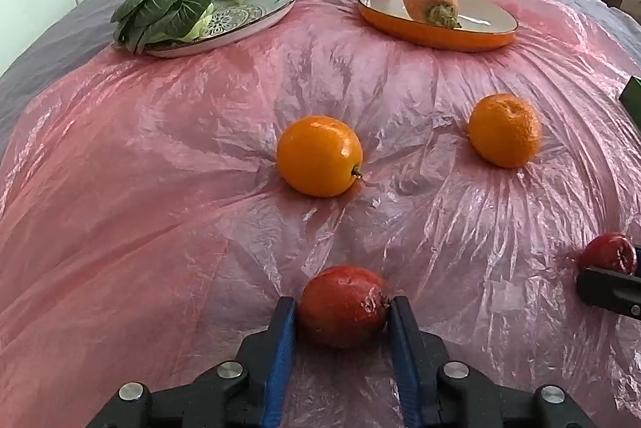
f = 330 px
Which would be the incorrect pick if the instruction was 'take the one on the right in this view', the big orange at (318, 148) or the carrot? the big orange
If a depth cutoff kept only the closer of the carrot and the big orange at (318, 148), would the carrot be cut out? yes
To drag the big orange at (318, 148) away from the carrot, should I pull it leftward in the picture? yes
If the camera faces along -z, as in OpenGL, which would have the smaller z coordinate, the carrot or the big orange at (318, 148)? the carrot
